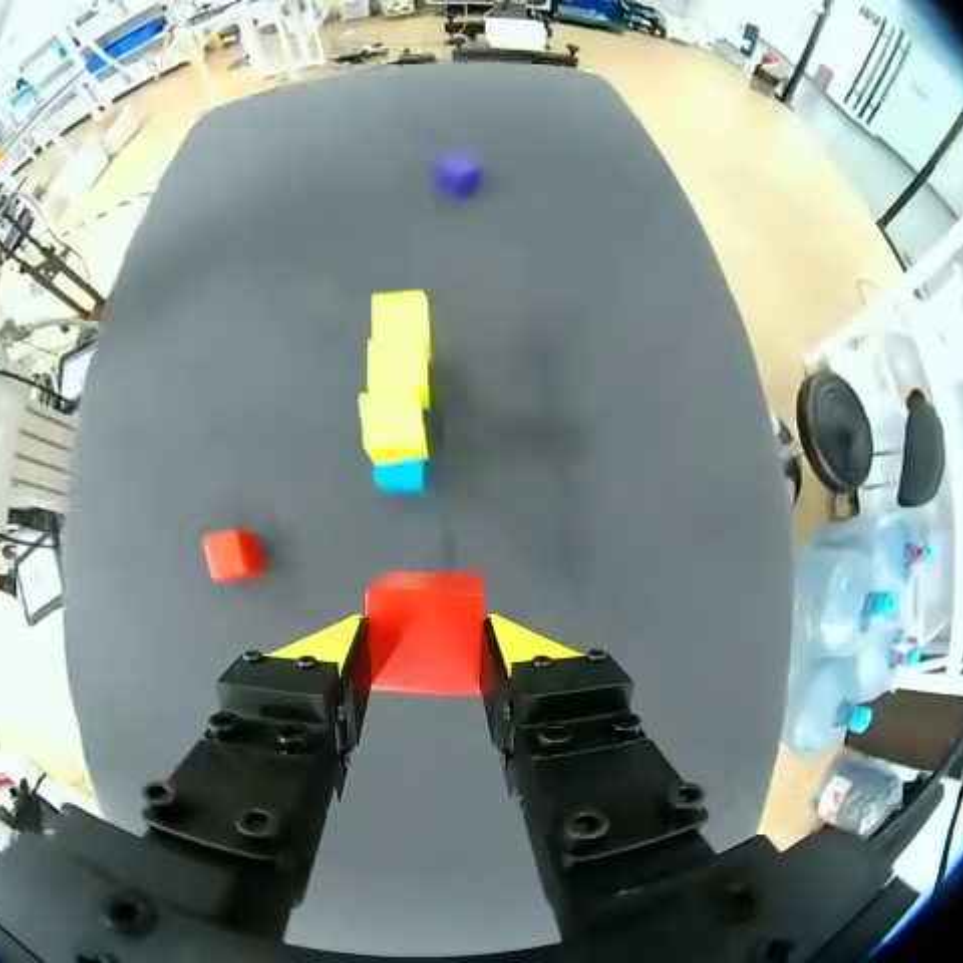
Q: Looking at the picture, what's the actual width of the yellow cube near 394,436 (cm)? Use a full sentence.
A: A grasp on the yellow cube near 394,436 requires a jaw opening of about 3.0 centimeters.
Q: Taking depth into account, what's the distance between the purple cube near 456,169 and the red cube near 233,550 (cm)? Use a full sentence.
A: The distance separating the purple cube near 456,169 and the red cube near 233,550 is roughly 37.9 centimeters.
